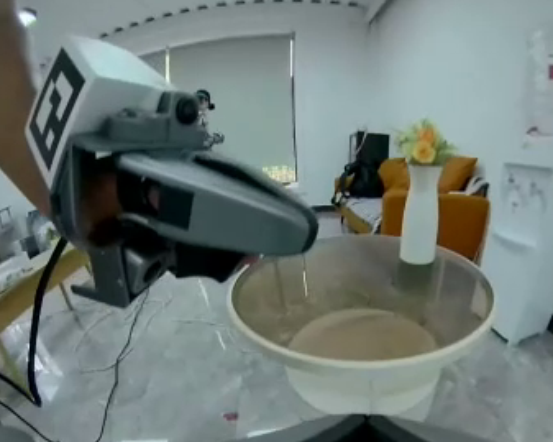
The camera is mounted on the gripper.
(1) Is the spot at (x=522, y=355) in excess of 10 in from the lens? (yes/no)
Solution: Yes
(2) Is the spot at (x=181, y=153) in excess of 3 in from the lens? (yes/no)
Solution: Yes
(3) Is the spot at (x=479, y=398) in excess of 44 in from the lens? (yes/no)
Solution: No
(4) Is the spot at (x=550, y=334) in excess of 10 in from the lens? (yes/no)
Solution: Yes
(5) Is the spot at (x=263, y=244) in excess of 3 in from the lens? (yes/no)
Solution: Yes
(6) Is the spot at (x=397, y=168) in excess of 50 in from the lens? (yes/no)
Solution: Yes
